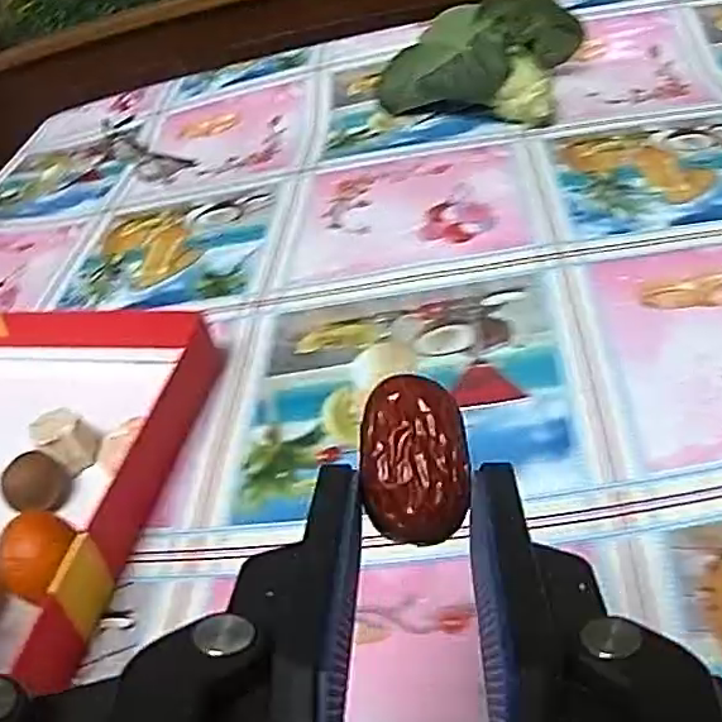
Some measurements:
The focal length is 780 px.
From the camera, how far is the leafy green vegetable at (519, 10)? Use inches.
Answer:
18.6in
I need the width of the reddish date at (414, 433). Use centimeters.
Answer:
1.7cm
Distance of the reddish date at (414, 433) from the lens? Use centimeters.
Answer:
11.9cm
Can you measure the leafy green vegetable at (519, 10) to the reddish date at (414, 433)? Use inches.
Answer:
16.3in
